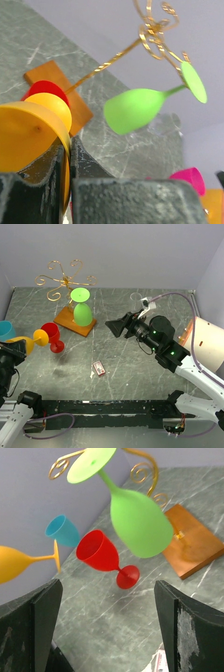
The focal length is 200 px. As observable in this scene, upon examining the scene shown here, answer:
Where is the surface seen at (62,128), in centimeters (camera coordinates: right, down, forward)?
(-3.4, 1.1, 13.5)

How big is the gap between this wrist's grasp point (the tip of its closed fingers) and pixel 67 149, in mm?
38

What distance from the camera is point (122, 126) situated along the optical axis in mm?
400

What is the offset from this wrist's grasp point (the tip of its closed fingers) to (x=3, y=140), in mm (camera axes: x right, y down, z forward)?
(-59, 6, 10)

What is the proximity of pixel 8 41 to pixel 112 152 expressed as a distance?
454mm

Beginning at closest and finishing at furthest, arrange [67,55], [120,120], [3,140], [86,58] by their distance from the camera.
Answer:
[3,140]
[120,120]
[67,55]
[86,58]

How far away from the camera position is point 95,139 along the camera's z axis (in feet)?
2.046

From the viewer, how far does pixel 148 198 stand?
33mm

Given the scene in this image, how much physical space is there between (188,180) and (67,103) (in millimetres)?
450

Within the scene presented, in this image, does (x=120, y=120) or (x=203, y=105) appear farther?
(x=203, y=105)

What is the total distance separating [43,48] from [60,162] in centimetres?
59.0

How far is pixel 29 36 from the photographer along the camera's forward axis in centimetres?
58.0

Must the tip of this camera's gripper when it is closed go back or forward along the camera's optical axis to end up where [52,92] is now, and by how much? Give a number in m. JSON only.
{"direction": "forward", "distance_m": 0.216}

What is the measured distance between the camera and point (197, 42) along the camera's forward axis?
726 mm

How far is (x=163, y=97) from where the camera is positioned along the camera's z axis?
37.6 centimetres

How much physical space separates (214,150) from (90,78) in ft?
2.206

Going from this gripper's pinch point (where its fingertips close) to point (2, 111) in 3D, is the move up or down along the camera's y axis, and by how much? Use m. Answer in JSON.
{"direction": "up", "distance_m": 0.019}

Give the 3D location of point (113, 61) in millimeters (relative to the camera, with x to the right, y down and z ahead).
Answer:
(2, -113, 456)

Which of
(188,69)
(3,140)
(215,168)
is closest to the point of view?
(3,140)

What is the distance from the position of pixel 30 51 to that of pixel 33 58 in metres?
0.026

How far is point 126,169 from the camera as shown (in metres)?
0.676

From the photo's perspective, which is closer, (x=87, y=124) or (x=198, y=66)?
(x=87, y=124)

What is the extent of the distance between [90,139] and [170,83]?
446mm

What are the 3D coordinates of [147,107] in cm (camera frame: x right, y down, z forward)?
(6.1, -0.8, 37.7)

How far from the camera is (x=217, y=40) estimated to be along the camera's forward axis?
2.354 feet

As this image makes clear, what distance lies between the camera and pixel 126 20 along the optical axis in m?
0.676

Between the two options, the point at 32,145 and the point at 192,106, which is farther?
the point at 192,106
